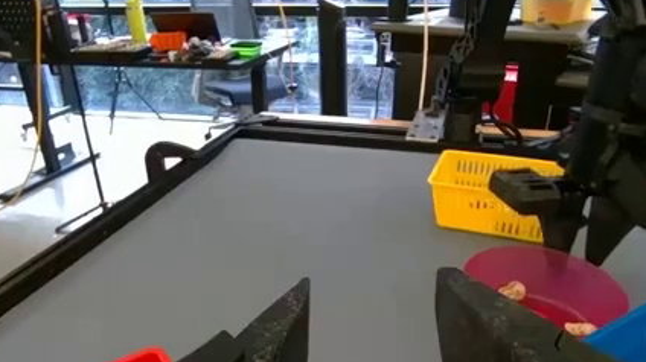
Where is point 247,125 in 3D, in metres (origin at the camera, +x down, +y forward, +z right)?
(-0.098, 0.886, -0.134)

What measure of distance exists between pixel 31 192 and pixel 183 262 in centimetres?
281.4

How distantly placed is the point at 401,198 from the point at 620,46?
322mm

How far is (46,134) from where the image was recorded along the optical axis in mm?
2969

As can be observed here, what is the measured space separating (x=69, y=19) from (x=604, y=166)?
8.430ft

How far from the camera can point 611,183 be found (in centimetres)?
38.4

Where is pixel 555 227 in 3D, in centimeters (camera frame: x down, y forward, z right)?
(4.1, 42.2, 20.1)

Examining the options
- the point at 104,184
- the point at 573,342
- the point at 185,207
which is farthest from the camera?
the point at 104,184

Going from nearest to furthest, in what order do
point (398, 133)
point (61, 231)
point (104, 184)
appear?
point (398, 133) < point (61, 231) < point (104, 184)

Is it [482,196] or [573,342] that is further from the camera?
[482,196]

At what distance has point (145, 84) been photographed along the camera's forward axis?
12.245ft

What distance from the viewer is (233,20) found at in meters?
3.460

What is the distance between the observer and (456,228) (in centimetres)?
55.2

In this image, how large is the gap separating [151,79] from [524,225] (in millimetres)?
3610

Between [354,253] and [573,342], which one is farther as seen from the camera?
[354,253]

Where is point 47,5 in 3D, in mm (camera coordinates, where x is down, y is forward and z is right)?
(-792, 2260, -1241)

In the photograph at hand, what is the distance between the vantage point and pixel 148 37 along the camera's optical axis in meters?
2.559

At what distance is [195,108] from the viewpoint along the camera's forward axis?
3719 millimetres

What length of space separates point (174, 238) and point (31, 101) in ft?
8.793

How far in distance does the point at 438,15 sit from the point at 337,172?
2.467 ft

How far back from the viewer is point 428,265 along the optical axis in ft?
1.599

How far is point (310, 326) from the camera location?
0.077 metres
